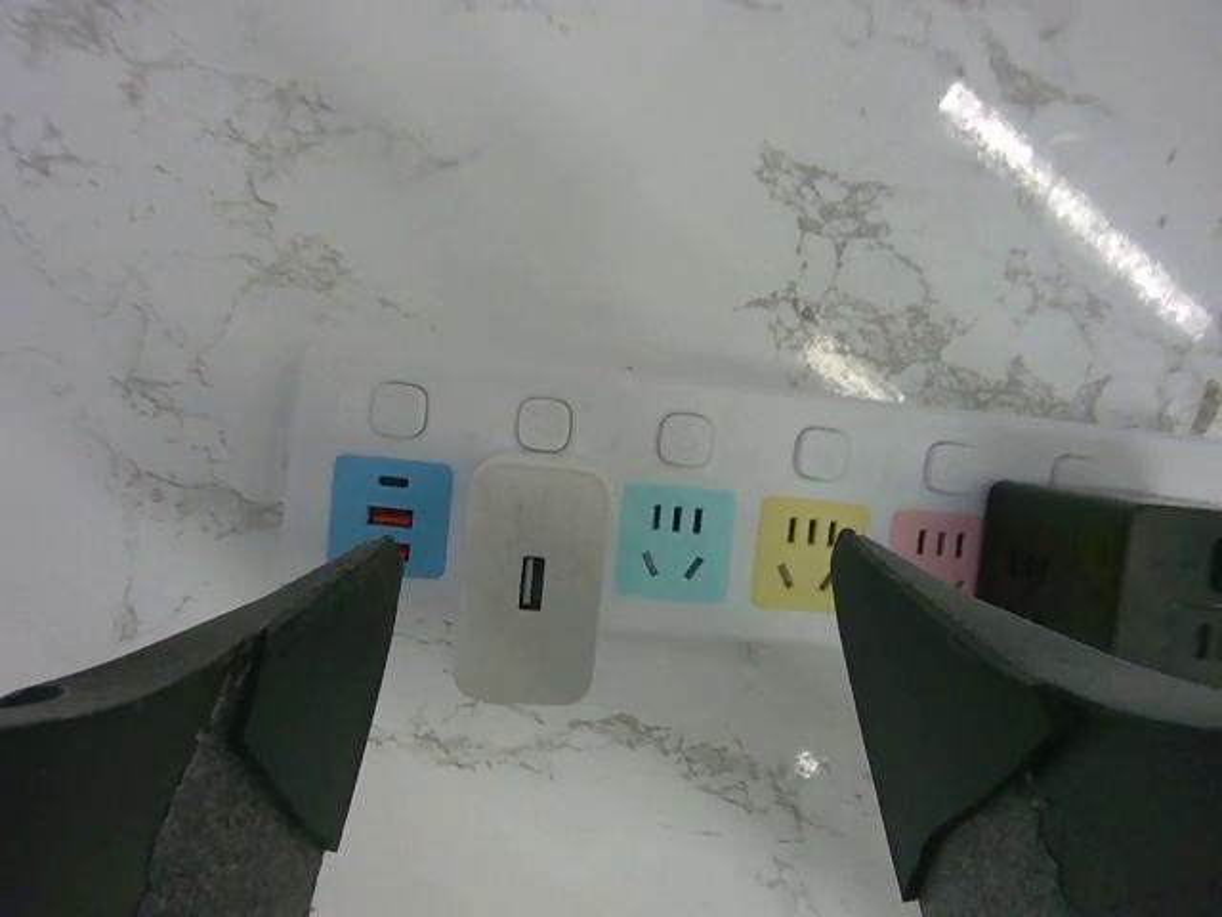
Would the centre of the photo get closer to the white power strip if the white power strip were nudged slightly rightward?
No.
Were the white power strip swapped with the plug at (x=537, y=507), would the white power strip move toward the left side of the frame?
Yes.
